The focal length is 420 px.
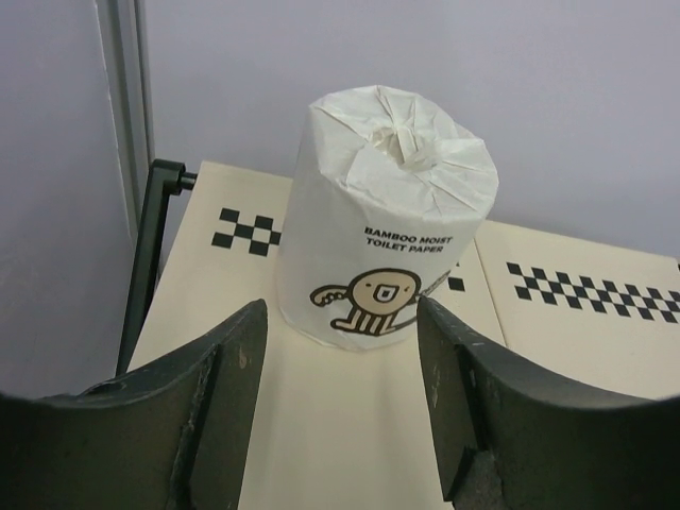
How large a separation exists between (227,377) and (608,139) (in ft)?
1.565

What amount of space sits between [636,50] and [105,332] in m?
0.713

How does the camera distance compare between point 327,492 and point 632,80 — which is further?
point 632,80

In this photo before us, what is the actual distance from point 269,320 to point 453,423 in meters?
0.166

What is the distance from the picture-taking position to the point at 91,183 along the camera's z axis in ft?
1.478

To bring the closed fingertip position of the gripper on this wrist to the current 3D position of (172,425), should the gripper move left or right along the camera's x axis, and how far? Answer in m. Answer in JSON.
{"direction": "left", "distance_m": 0.027}

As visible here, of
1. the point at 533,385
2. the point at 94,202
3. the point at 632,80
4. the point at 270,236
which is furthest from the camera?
the point at 94,202

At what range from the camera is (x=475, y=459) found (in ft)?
0.278

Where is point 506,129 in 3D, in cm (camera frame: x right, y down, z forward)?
(16.9, -13.5, 43.8)

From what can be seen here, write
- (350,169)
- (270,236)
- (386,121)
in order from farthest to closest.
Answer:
(270,236)
(386,121)
(350,169)

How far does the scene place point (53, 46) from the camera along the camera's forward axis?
0.336 metres

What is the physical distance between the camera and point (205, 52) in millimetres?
415

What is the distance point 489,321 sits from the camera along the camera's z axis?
29.5 centimetres

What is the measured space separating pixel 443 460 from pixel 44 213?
1.384 feet

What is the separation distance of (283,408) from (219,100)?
1.171 ft

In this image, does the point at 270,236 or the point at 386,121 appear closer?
the point at 386,121

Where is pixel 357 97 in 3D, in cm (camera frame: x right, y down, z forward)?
(0.6, -8.8, 23.0)

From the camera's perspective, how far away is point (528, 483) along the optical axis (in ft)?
0.214

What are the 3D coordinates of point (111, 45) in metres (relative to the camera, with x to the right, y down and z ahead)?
(-0.226, -0.204, 0.396)

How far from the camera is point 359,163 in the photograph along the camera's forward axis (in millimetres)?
183

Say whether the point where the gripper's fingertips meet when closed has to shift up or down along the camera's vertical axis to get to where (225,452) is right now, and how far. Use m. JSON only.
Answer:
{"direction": "down", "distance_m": 0.028}

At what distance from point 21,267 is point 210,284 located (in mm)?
241

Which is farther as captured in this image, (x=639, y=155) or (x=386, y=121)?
(x=639, y=155)

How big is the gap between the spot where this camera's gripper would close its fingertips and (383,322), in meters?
0.080

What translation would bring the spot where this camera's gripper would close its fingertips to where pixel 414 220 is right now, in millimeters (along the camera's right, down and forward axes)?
(31, -34, 28)

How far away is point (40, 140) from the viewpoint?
0.351 meters

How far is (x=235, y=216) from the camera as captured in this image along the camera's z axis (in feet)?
0.972
